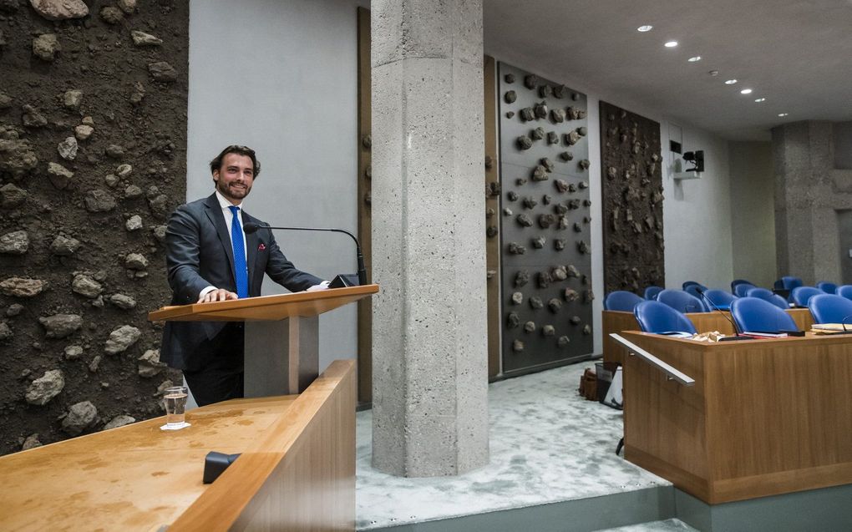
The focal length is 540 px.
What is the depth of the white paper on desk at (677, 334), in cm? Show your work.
Endpoints: (658, 332), (692, 336)
True size: about 18.6 cm
Size in the image = sqrt((692 - 658)^2 + (336 - 332)^2) = 34 px
Distance = focal length * true size / size in the image = 540 * 18.6 / 34 = 295.4 cm
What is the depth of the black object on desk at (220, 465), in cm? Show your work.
Endpoints: (204, 484), (235, 453)
True size: about 7.5 cm
Size in the image = sqrt((235 - 204)^2 + (484 - 453)^2) = 44 px
Distance = focal length * true size / size in the image = 540 * 7.5 / 44 = 92.0 cm
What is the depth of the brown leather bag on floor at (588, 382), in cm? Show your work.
Endpoints: (588, 367), (588, 400)
True size: about 27.9 cm
Size in the image = 400 - 367 = 33 px
Distance = focal length * true size / size in the image = 540 * 27.9 / 33 = 456.5 cm
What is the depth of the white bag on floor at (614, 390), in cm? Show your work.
Endpoints: (621, 366), (605, 405)
True size: about 32.4 cm
Size in the image = sqrt((621 - 605)^2 + (405 - 366)^2) = 42 px
Distance = focal length * true size / size in the image = 540 * 32.4 / 42 = 416.6 cm
